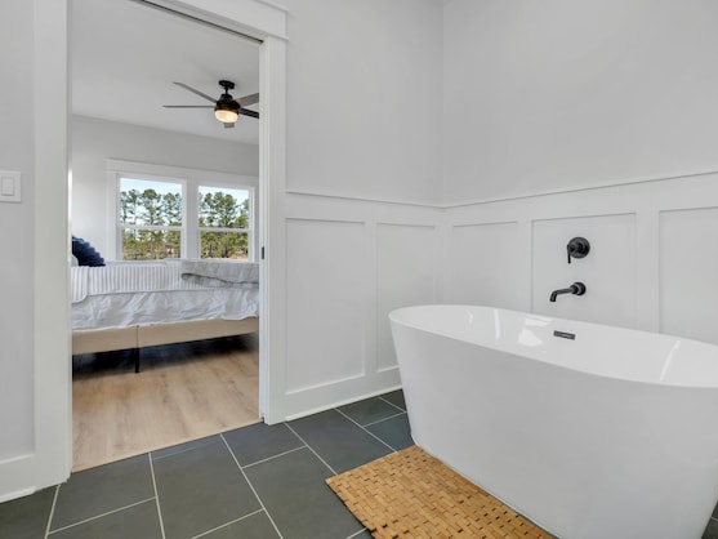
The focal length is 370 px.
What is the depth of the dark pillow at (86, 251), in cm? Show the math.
Endpoints: (72, 235), (103, 266)
True span ≈ 36.2 cm
Span in the image = sqrt((103 - 72)^2 + (266 - 235)^2) = 44 px
Distance from the camera = focal length * true span / span in the image = 370 * 36.2 / 44 = 304.4 cm
